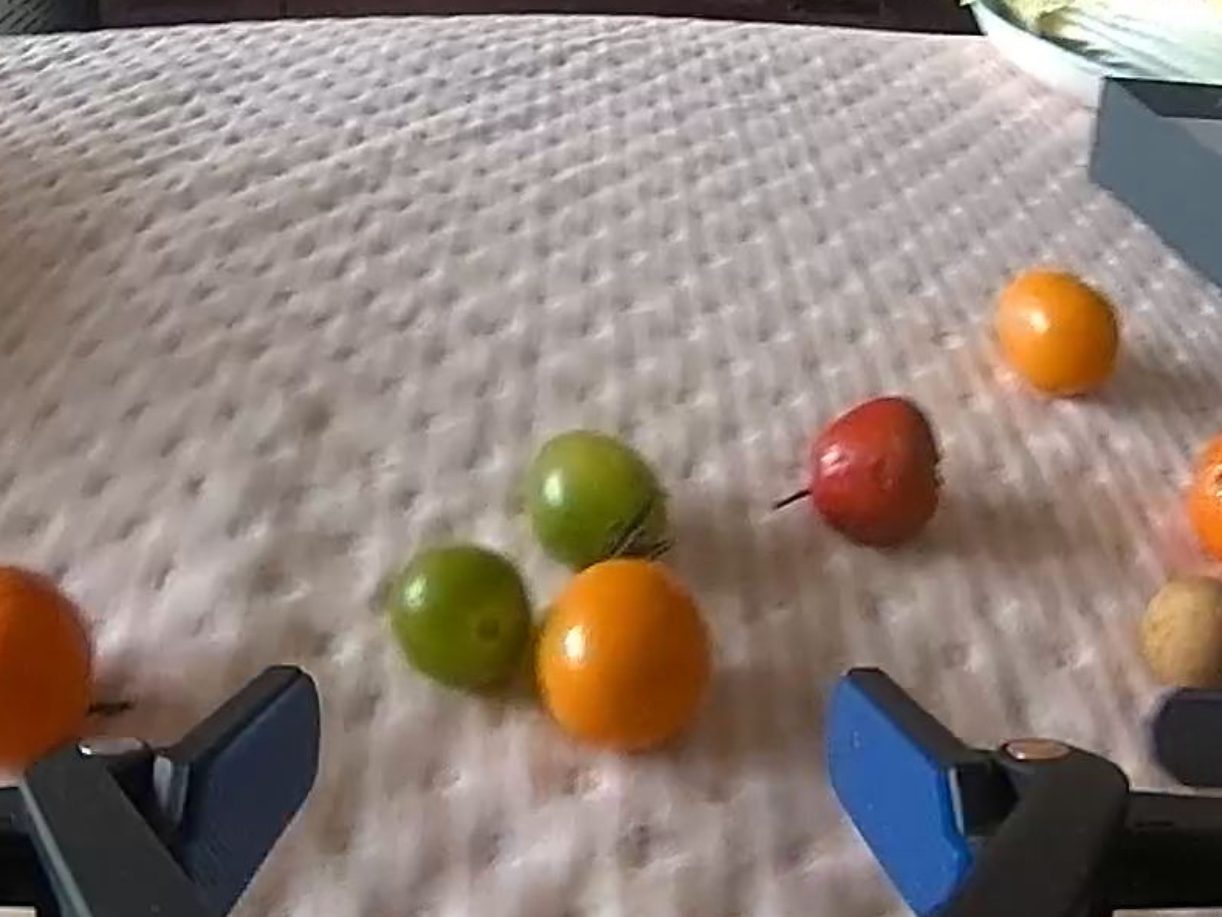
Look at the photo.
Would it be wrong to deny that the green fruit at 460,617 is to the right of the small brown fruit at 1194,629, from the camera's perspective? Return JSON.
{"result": "no"}

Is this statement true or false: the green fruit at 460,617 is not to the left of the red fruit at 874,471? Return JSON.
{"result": "false"}

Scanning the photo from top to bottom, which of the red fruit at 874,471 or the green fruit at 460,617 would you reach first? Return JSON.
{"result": "the red fruit"}

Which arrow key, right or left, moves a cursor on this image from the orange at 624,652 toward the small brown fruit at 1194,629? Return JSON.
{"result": "right"}

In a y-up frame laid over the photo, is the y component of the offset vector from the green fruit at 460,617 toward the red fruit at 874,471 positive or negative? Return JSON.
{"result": "positive"}

